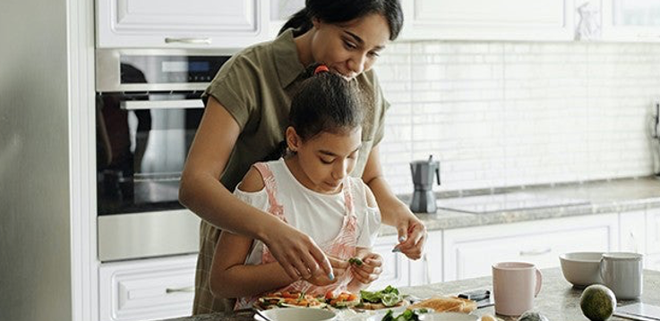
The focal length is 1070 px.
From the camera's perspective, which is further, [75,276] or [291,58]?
[75,276]

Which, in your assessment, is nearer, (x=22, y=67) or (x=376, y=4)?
(x=376, y=4)

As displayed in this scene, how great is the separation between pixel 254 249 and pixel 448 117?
8.55 feet

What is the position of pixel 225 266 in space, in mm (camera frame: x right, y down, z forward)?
(-227, 229, 2321)

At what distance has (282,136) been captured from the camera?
99.3 inches

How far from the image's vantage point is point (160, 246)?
3.74m

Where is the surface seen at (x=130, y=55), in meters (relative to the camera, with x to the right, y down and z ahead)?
(-0.68, -0.36, 3.67)

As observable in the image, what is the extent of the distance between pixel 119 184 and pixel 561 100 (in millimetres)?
2422

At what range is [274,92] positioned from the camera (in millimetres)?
2502

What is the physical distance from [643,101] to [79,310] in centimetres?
325

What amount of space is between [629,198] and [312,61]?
2.50 m

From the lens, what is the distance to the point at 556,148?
17.2ft

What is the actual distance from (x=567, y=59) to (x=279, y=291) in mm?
3255

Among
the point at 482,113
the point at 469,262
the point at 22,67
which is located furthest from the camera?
the point at 482,113

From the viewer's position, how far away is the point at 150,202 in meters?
3.77

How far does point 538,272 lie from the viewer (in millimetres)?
2378

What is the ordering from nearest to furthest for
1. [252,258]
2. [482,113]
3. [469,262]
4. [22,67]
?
[252,258] < [22,67] < [469,262] < [482,113]

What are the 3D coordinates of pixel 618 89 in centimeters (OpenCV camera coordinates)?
(146, -36, 543)

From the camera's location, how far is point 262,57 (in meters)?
2.50

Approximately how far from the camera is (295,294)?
2188mm

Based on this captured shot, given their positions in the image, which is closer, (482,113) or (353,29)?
(353,29)

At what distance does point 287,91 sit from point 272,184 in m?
0.25

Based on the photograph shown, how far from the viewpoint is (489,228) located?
4181 mm
